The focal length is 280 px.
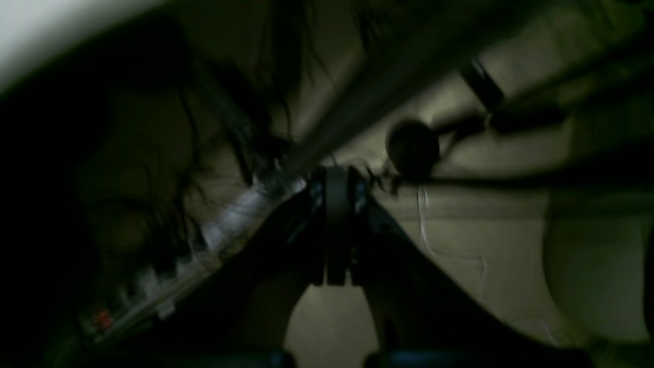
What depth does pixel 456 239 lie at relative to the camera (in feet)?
1.576

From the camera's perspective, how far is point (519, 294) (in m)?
0.494

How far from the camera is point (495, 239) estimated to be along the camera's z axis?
48.3cm
